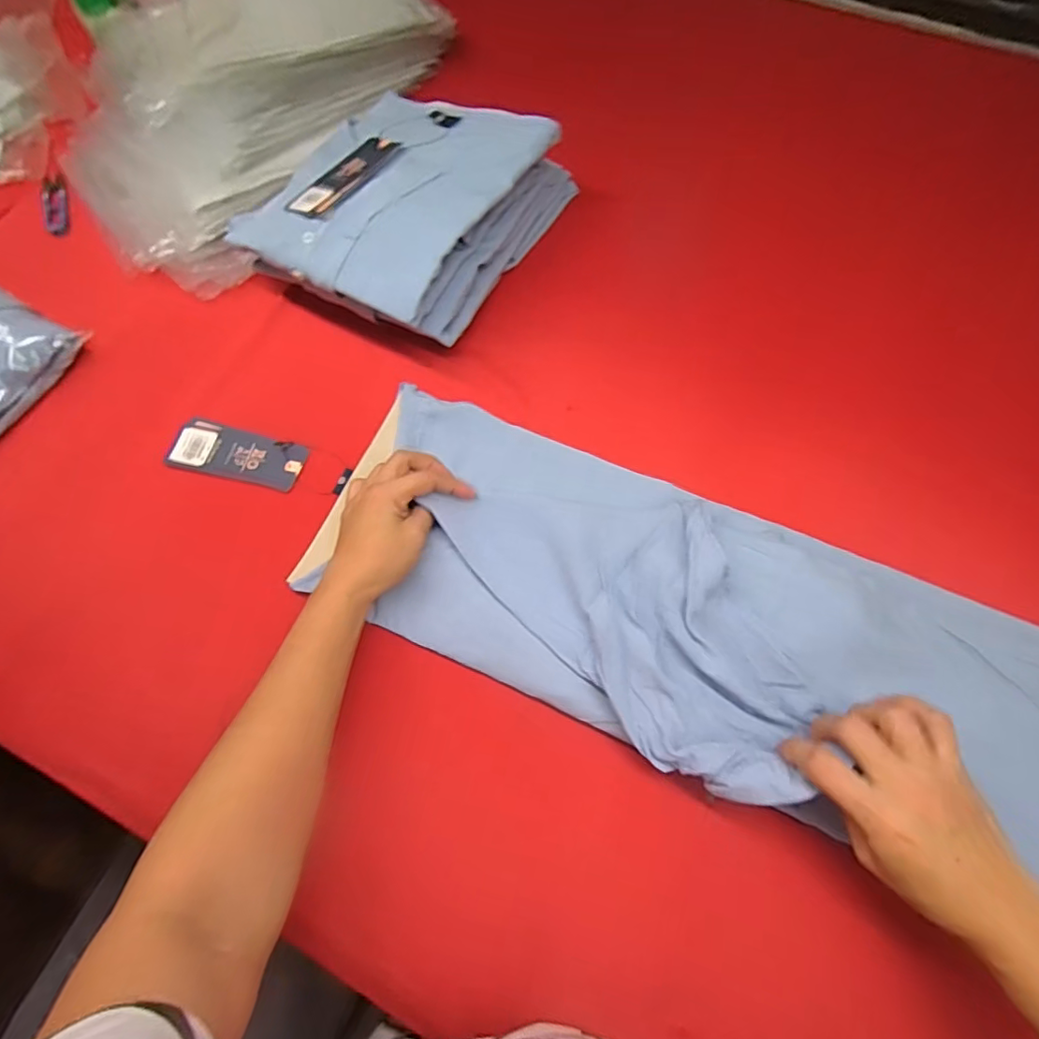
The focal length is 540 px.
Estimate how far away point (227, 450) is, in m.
0.49
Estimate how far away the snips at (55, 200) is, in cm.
62.2
